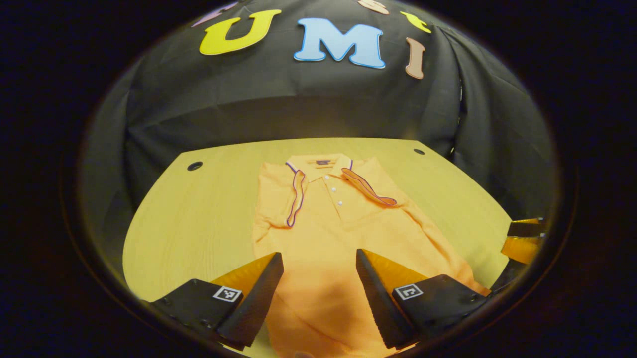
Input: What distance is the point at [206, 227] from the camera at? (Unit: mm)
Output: 233 mm.
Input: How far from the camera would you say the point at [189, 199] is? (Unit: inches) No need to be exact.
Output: 11 in.
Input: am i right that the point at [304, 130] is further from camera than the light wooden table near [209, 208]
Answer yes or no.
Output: Yes.
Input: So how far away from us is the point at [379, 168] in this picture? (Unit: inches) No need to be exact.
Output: 16 in.
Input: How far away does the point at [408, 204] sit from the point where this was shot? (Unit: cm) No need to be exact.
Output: 30 cm.
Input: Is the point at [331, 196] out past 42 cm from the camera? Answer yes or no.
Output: No.
